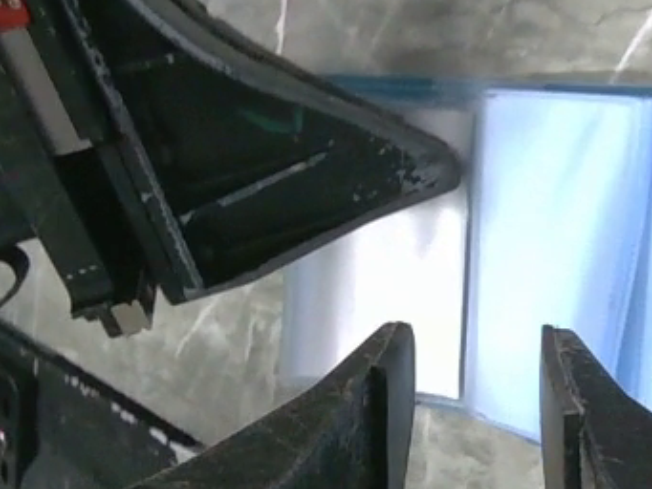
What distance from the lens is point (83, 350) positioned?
0.411 m

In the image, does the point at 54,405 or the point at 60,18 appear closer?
the point at 60,18

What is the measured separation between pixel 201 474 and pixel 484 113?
0.545 ft

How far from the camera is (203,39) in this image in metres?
0.211

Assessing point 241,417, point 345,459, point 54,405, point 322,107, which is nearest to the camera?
point 345,459

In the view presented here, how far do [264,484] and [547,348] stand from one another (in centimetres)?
5.7

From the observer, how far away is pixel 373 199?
0.790 feet

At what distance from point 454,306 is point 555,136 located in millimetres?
67

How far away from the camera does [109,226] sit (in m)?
0.216

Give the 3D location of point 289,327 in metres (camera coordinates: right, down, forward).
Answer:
(-0.011, 0.030, 0.308)

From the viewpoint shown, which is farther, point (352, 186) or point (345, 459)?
point (352, 186)

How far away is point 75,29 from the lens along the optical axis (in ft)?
0.640

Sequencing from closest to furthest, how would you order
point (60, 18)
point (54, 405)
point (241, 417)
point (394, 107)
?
1. point (60, 18)
2. point (394, 107)
3. point (241, 417)
4. point (54, 405)

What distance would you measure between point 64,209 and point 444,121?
11.0 cm

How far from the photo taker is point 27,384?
0.439m

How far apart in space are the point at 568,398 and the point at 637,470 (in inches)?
0.96

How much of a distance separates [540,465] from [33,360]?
0.920 ft

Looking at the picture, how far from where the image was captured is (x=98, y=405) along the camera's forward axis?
406mm

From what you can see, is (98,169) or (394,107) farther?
(394,107)

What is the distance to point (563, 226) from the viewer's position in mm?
212

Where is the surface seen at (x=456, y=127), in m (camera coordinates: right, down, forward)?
(0.040, -0.036, 0.249)

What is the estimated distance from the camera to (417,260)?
0.859 ft

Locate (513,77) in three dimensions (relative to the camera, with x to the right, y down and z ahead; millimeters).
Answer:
(54, -49, 235)
